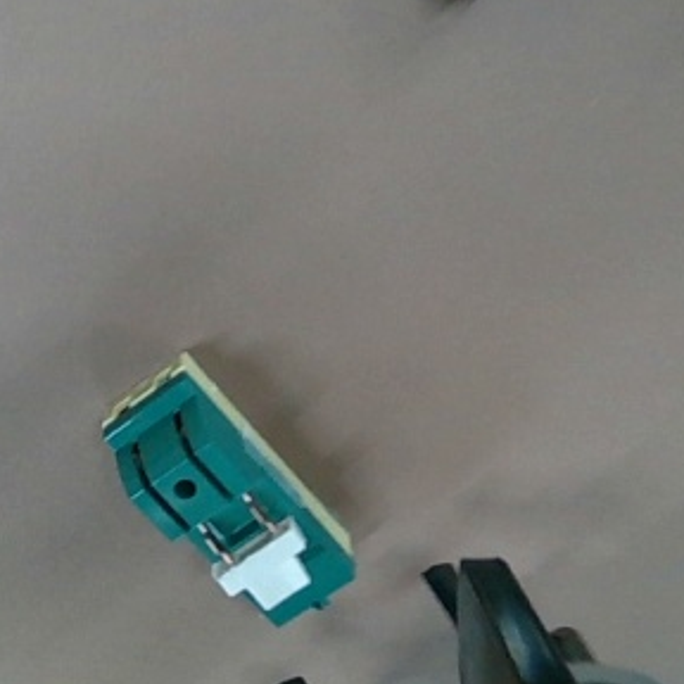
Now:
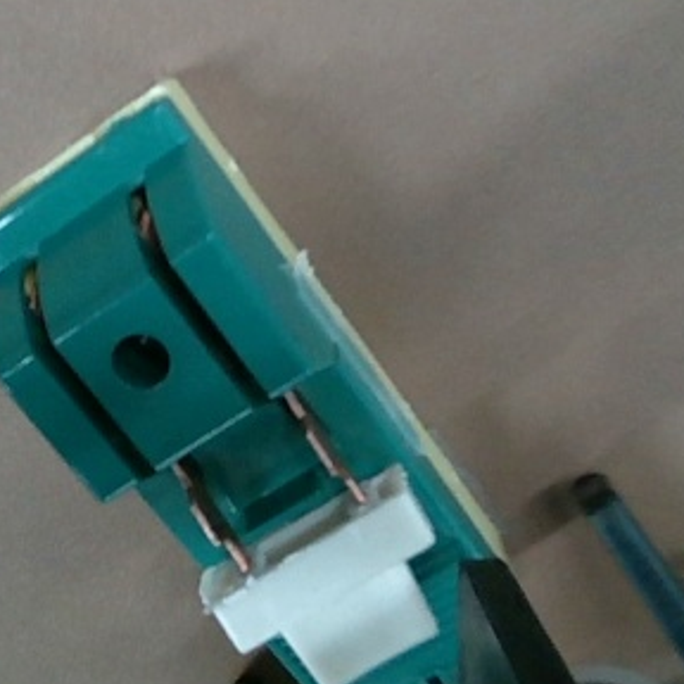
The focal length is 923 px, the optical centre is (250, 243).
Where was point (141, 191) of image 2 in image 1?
[178, 415]
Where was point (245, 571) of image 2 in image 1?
[230, 564]
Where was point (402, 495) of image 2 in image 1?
[292, 529]
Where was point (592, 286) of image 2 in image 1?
[380, 424]
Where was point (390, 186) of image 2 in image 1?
[285, 388]
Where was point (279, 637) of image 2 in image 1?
[245, 589]
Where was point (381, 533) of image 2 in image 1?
[284, 545]
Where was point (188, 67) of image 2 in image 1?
[195, 345]
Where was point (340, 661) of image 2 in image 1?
[271, 597]
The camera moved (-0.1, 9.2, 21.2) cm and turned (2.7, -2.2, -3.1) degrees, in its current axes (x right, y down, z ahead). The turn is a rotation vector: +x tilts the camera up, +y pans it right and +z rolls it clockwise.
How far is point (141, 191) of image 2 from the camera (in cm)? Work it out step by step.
Same point in image 1: (178, 415)
Lens distortion: small
Corrected for the turn = (178, 415) rotated by (-2.7, 2.2, 3.1) degrees = (203, 457)
Shift in y = 457 − 191 = 266 px
Pixels from centre = 457 − 243 = 214 px
Depth = (focal length × move down − pixels from centre × move ahead) ÷ shift = (923 × 9.2 − 214 × 21.2) ÷ 266 = (8491.6 − 4536.8) ÷ 266 = 3954.8 ÷ 266 = 14.9 cm
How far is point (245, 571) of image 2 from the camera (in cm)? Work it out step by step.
Same point in image 1: (230, 564)
Lens distortion: small
Corrected for the turn = (230, 564) rotated by (-2.7, 2.2, 3.1) degrees = (247, 613)
Shift in y = 613 − 571 = 42 px
Pixels from centre = 613 − 243 = 370 px
Depth = (focal length × move down − pixels from centre × move ahead) ÷ shift = (923 × 9.2 − 370 × 21.2) ÷ 42 = (8491.6 − 7844) ÷ 42 = 647.6 ÷ 42 = 15.4 cm
